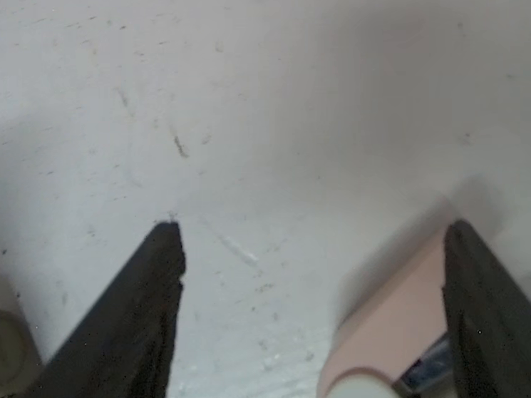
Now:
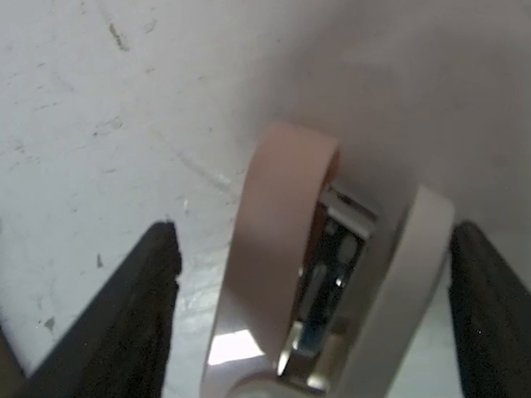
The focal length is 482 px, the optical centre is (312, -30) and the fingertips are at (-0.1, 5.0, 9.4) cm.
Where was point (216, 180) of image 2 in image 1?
[246, 257]
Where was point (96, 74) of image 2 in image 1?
[161, 174]
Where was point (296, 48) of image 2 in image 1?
[311, 160]
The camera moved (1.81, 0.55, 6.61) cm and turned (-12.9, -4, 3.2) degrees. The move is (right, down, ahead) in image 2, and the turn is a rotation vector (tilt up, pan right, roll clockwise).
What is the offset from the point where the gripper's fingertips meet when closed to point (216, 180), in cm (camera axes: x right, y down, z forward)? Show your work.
In image 1: (246, 257)
Lens distortion: small
Without the rotation = (246, 257) rotated by (12.9, 4, -3.2) degrees = (296, 126)
Shift in x = 296 - 216 = 80 px
Pixels from centre = 296 - 312 = -16 px
Depth = (focal length * move right - pixels from centre * move ahead) / shift = (482 * 1.81 - (-16) * 6.61) / 80 = (872.42 - (-105.76)) / 80 = 978.18 / 80 = 12.2 cm
Right of the camera ≈ -2.4 cm
Down from the camera ≈ 5.0 cm
From the fingertips = (right, down, depth) - fingertips = (-2.4, 5.0, 12.2) - (-0.1, 5.0, 9.4) = (-2.3, 0.0, 2.8) cm
Would closing now pinch that exact spot? no
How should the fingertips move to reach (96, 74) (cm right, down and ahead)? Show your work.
In image 1: (161, 174)
Lens distortion: small
Without the rotation = (161, 174) rotated by (12.9, 4, -3.2) degrees = (214, 59)
Shift in x = 214 - 96 = 118 px
Pixels from centre = 214 - 312 = -98 px
Depth = (focal length * move right - pixels from centre * move ahead) / shift = (482 * 1.81 - (-98) * 6.61) / 118 = (872.42 - (-647.78)) / 118 = 1520.2 / 118 = 12.9 cm
Right of the camera ≈ -5.8 cm
Down from the camera ≈ 2.6 cm
From the fingertips = (right, down, depth) - fingertips = (-5.8, 2.6, 12.9) - (-0.1, 5.0, 9.4) = (-5.7, -2.4, 3.5) cm
Would closing now pinch that exact spot? no
